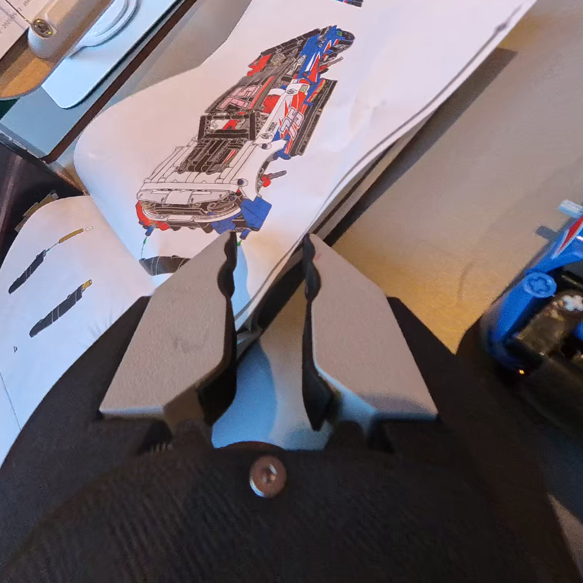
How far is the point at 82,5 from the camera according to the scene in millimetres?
204

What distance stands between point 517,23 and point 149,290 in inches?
10.05

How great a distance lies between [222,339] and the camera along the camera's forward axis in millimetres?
80

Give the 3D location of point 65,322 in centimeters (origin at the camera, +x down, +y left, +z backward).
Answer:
(1.7, 13.1, -17.0)

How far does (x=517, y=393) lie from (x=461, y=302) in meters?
0.039

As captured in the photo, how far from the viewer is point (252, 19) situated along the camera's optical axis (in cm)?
23.6

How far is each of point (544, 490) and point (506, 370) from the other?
8.2cm

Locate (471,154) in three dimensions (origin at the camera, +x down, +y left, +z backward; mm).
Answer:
(-71, -92, -156)

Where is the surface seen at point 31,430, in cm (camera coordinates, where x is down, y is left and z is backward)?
(2.7, 5.1, -5.9)

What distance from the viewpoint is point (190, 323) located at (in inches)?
3.28

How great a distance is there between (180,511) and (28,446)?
34mm

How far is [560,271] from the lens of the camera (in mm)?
106

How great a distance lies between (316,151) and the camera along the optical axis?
0.559ft

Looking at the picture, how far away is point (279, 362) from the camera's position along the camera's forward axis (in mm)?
158

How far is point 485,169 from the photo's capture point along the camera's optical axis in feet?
0.499

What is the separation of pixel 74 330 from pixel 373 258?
16.8 cm

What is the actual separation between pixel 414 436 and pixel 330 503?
0.023m

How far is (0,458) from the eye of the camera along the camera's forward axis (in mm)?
172
